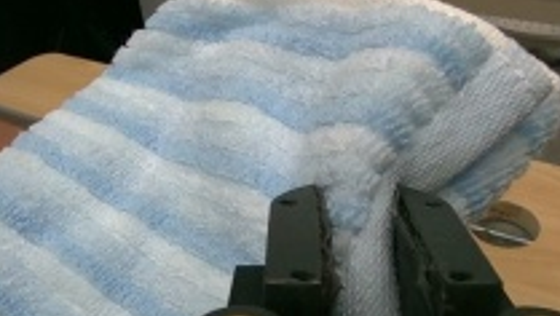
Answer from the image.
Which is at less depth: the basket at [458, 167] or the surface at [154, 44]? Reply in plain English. I can't see the basket here.
Locate the towel with one point. [180, 186]
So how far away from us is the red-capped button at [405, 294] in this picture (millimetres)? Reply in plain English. I don't see a red-capped button.
